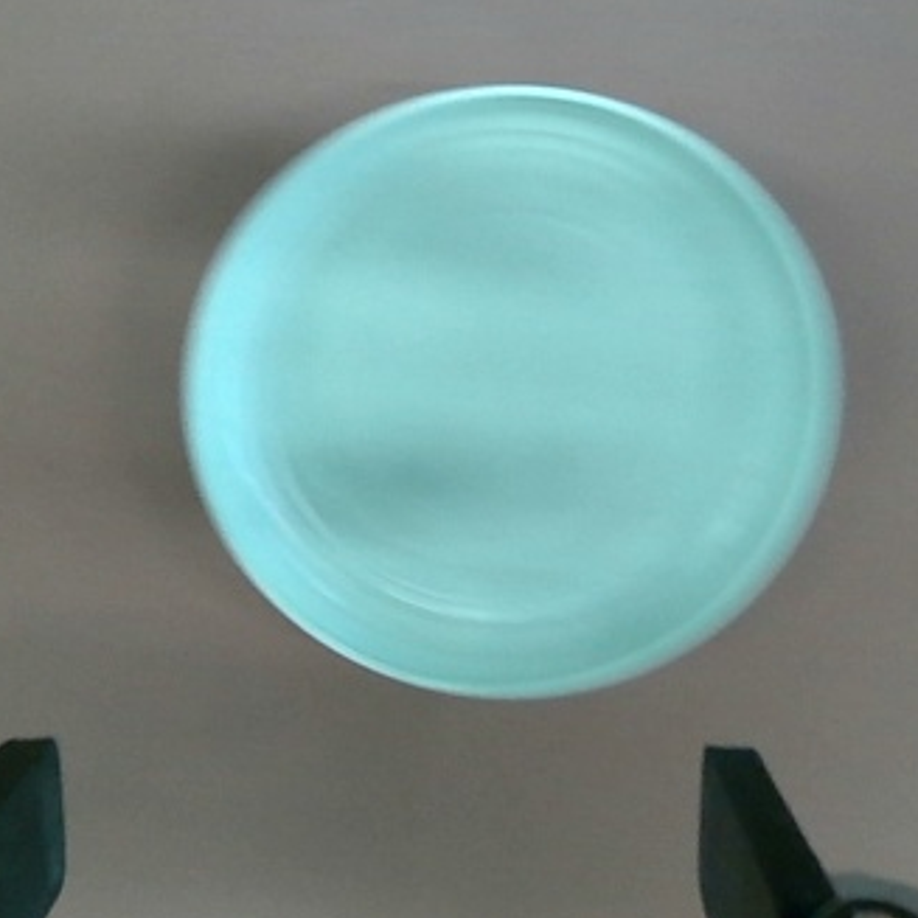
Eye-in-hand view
Input: left or right for the blue plate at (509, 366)
Output: right
Input: Find how much the blue plate is above or below the end effector axis, per the wrist camera. (in centimetres)
Output: 4.1 up
Input: what depth is the blue plate at
(in centimetres)
Output: 35.4
